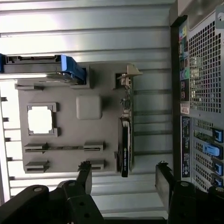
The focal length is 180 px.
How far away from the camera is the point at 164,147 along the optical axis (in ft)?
1.182

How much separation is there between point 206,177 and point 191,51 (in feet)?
0.664

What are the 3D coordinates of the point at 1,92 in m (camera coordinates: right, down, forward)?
(-0.216, -0.038, 0.357)

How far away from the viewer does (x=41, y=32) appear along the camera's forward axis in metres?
0.347

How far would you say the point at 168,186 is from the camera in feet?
0.360

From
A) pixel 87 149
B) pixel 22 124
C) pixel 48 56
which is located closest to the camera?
pixel 48 56

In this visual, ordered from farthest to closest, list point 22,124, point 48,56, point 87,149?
point 22,124, point 87,149, point 48,56

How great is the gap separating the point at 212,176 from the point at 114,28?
292mm

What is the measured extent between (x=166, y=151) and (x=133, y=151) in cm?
6.6

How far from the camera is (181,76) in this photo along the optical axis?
0.326 m

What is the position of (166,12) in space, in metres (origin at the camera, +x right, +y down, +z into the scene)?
(0.101, -0.183, 0.338)

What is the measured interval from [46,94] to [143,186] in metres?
0.262

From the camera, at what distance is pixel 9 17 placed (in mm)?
346

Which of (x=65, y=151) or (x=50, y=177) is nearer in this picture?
(x=65, y=151)

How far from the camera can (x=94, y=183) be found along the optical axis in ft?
1.209

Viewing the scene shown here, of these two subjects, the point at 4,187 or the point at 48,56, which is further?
the point at 4,187

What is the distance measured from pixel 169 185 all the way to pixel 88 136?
259 millimetres

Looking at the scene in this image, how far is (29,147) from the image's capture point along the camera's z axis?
1.089ft

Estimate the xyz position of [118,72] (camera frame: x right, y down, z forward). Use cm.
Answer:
(1.1, -6.5, 30.7)

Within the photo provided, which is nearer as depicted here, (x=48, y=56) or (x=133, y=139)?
(x=48, y=56)

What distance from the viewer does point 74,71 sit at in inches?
8.44

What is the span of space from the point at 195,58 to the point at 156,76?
0.086 metres

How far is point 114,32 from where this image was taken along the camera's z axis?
344 millimetres
